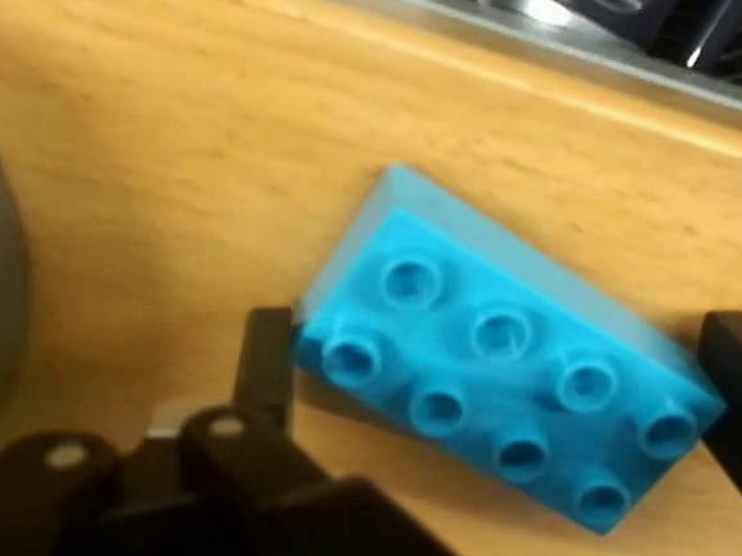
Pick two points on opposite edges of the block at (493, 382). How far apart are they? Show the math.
Physical size: about 3.6 cm
Edges: (447, 453), (567, 270)
Size in pixels = sqrt((567 - 447)^2 + (453 - 270)^2) = 219 px
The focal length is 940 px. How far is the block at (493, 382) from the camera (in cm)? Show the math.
Depth = focal length * physical size / size in pixels = 940 * 3.6 / 219 = 15.5 cm
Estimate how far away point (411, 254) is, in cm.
13.9
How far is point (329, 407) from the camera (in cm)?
17.0
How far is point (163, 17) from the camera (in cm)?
14.7
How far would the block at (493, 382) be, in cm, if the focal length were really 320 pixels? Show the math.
Depth = focal length * physical size / size in pixels = 320 * 3.6 / 219 = 5.3 cm
